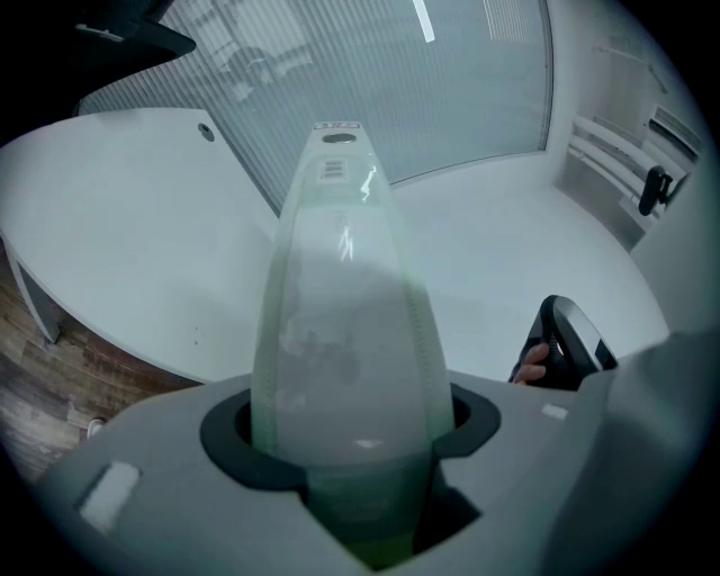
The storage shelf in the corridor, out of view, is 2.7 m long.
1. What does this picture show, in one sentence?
A fisheye view from a gripper shows a pale, translucent tapered finger pointing toward white tabletops in a room with a ribbed, glassy partition.
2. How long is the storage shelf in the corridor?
The storage shelf in the corridor is 2.7 m long.
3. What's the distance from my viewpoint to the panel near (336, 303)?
The distance between the lens and the panel near (336, 303) is 84mm.
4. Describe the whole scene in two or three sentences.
A wide-angle camera looks past a pale, tapered gripper part over white table surfaces. Behind them is a bluish-grey ribbed partition with reflections, and a brown wood-look floor is visible at the left. On the right, a few fingertips are touching a black and silver object.
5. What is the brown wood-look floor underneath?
The white table on the left
